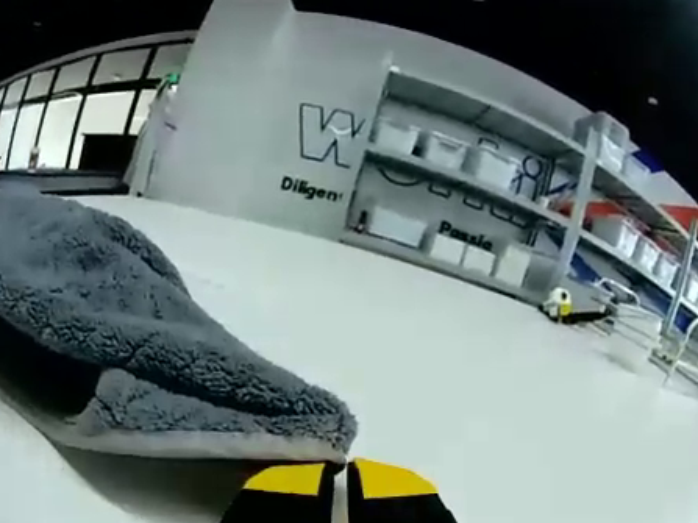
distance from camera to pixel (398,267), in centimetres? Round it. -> about 75 centimetres
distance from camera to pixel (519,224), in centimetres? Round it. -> about 245 centimetres
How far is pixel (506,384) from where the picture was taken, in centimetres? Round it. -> about 25 centimetres
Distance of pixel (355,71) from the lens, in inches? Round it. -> about 92 inches
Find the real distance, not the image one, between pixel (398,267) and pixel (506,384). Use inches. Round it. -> about 20 inches
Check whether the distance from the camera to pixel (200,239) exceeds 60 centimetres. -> no
